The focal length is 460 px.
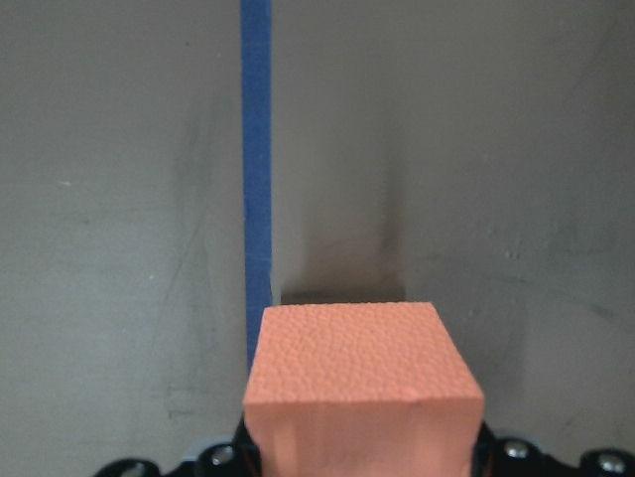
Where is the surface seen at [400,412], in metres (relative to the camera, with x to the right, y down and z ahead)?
(0.021, 0.044, 0.117)

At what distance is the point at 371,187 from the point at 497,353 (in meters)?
0.082

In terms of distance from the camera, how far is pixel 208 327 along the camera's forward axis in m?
0.177

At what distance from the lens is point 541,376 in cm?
18.1

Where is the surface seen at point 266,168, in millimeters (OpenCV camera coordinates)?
(-18, -25, 163)

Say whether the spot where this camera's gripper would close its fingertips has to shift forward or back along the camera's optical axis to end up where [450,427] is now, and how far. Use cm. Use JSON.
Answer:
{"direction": "back", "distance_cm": 4.1}

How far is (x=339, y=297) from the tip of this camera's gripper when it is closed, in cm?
3.9

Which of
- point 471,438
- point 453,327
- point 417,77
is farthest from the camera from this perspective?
point 453,327

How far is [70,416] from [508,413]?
0.177 meters

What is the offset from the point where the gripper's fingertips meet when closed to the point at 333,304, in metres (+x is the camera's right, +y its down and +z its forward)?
(-0.007, -0.035, 0.003)

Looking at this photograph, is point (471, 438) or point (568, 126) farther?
point (568, 126)

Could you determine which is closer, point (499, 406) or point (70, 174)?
point (70, 174)

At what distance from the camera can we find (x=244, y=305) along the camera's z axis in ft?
0.574

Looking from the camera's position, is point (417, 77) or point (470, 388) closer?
point (470, 388)

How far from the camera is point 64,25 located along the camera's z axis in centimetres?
15.2

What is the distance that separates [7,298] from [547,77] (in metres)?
0.211

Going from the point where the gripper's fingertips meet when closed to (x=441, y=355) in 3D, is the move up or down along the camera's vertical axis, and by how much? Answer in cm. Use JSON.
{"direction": "up", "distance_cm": 2.5}

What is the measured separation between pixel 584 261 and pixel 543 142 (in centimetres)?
4.8

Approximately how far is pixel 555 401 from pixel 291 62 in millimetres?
164

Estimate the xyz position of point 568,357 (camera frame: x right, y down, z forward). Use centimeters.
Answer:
(9.7, 4.6, 17.9)

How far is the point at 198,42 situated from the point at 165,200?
0.055 meters

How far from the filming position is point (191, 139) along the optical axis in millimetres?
161

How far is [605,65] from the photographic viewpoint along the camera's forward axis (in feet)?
0.505

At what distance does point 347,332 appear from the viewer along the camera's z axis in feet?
0.478

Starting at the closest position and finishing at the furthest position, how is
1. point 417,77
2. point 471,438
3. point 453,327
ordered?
point 471,438
point 417,77
point 453,327

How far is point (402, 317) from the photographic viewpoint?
154 mm

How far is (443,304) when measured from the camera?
17.4 cm
